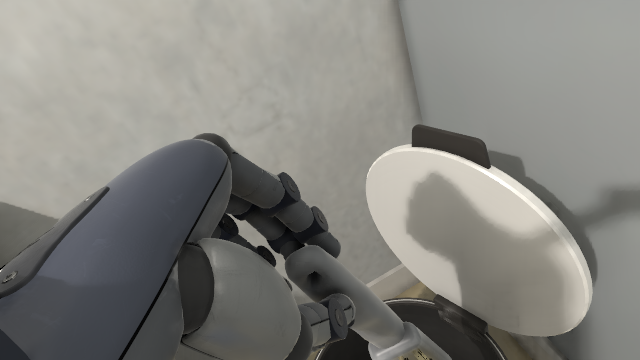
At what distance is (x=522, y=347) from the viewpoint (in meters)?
0.751

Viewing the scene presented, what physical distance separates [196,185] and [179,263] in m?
0.026

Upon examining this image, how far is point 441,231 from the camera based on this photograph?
1.354 feet

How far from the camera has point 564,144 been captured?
1.283 ft

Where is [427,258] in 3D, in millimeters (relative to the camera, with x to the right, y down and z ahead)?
(130, 95, 469)

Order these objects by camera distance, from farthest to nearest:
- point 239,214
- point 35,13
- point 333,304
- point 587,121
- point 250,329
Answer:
1. point 35,13
2. point 587,121
3. point 239,214
4. point 333,304
5. point 250,329

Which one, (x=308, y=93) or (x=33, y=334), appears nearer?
(x=33, y=334)

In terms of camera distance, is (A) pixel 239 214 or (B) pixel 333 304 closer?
(B) pixel 333 304

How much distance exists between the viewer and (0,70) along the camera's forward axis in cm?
42.0

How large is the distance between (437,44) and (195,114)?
336mm

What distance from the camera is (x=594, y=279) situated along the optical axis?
1.504 feet

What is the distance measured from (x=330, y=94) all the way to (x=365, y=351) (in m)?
0.394

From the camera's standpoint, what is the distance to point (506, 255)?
36.0cm

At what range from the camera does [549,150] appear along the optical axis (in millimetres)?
416

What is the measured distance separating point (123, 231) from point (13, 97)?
474 millimetres

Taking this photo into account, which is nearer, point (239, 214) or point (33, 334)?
point (33, 334)

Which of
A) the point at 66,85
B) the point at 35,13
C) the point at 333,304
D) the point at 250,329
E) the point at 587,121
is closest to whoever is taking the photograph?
the point at 250,329

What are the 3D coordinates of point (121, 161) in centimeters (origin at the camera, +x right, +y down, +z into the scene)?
(-26.6, -2.5, 51.9)

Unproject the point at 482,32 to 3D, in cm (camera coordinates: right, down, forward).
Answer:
(17.6, -15.9, 41.8)

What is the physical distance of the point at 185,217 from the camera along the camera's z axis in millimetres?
100

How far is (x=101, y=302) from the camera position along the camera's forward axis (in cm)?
7.3

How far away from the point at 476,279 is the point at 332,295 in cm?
29.7

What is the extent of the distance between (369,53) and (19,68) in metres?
0.434
